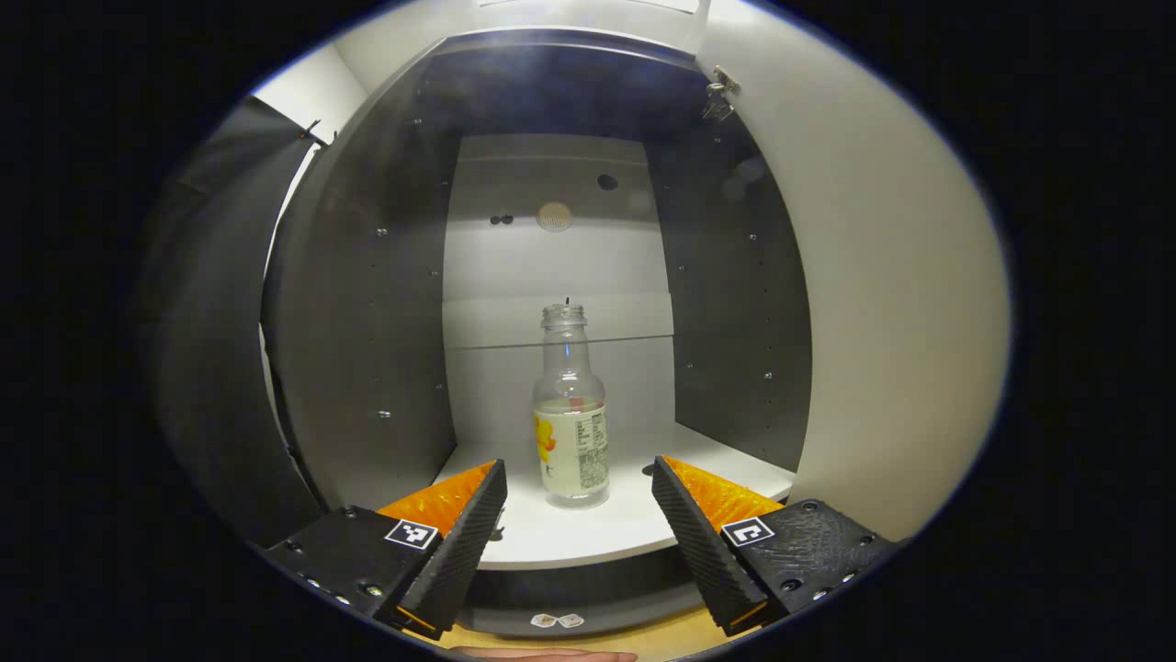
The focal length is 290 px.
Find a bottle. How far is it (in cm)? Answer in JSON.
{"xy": [570, 389], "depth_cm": 22.2}
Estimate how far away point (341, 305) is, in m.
0.145
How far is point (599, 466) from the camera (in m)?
0.223
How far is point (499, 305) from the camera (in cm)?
39.0
